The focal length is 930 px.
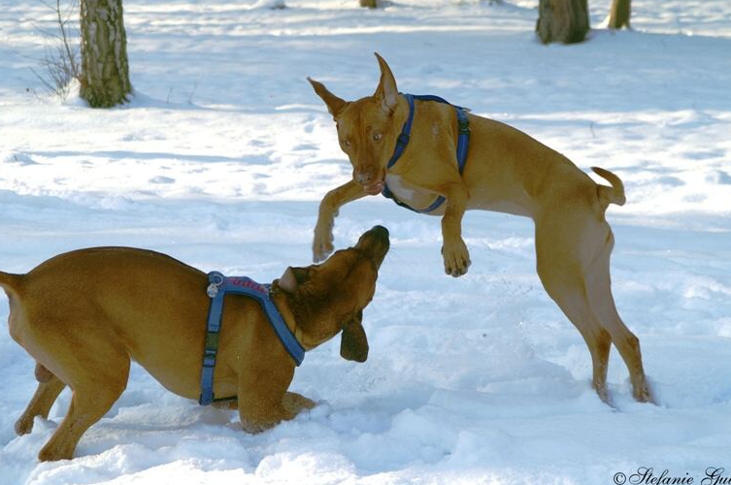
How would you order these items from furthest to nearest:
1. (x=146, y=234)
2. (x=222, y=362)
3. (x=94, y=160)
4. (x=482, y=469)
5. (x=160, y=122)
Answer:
(x=160, y=122)
(x=94, y=160)
(x=146, y=234)
(x=222, y=362)
(x=482, y=469)

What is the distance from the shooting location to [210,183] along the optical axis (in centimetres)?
904

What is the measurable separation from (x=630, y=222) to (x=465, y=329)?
117 inches

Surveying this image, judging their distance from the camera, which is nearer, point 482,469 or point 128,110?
point 482,469

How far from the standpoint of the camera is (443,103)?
5280mm

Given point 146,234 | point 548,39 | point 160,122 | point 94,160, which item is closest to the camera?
point 146,234

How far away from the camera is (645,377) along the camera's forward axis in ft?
16.2

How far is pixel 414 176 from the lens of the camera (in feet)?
16.5

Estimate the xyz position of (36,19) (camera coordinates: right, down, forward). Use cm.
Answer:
(-679, -460, 1925)

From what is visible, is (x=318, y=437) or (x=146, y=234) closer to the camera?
(x=318, y=437)

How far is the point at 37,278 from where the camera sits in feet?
12.9

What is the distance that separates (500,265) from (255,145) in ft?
16.6

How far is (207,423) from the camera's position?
4.43m

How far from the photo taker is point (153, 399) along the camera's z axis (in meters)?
4.77

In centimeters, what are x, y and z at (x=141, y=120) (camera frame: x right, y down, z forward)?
(-290, -158, 1209)

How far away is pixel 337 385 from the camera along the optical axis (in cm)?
495

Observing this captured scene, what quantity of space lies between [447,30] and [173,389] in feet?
51.8

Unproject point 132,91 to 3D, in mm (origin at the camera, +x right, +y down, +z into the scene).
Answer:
(-3249, -2105, 13018)

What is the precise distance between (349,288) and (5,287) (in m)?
1.48

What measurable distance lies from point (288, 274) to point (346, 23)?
16378mm

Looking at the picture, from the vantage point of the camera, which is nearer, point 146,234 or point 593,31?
point 146,234

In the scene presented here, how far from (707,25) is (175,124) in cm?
1271

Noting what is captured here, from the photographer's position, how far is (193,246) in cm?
661
